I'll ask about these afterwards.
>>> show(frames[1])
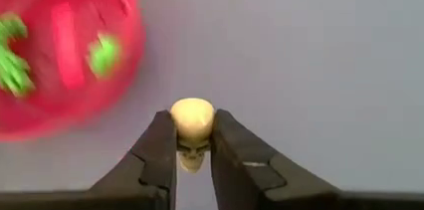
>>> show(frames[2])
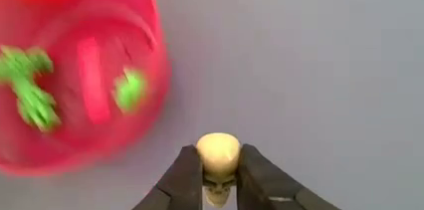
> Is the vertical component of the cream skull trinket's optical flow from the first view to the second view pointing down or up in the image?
down
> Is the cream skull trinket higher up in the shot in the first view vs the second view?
yes
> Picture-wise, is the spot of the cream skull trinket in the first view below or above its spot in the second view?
above
